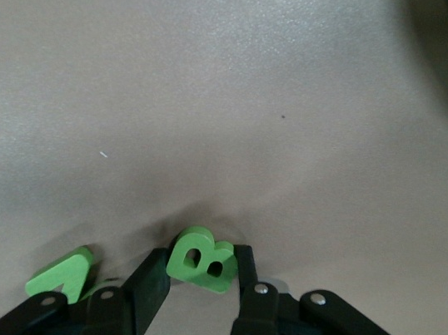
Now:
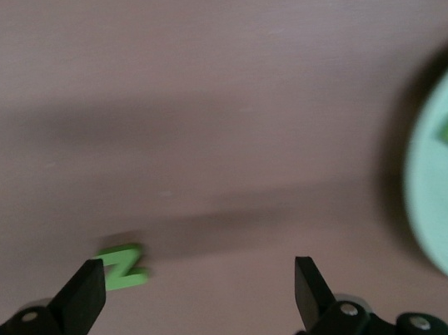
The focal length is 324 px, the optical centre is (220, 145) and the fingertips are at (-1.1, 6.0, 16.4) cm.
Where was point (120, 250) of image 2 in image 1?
[67, 258]
